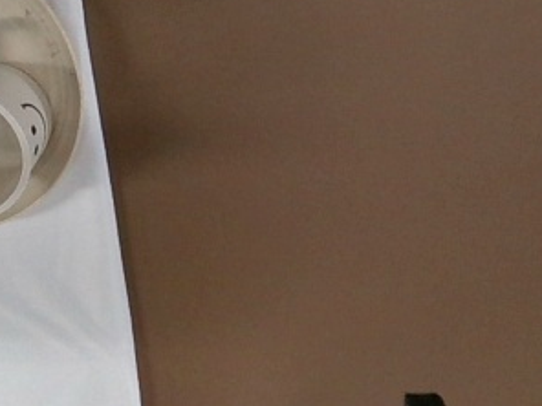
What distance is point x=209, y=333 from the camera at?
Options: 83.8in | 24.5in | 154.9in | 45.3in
24.5in

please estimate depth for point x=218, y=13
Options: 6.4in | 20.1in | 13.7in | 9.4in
20.1in

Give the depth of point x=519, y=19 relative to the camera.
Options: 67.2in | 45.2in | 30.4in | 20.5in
20.5in

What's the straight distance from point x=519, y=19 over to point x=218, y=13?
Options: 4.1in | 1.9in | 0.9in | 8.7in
8.7in

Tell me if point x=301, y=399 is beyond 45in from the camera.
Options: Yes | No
No

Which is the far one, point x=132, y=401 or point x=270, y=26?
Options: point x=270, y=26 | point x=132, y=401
point x=132, y=401

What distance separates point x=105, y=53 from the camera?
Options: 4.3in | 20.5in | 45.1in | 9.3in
20.5in

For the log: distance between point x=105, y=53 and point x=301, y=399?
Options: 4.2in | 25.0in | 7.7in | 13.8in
13.8in

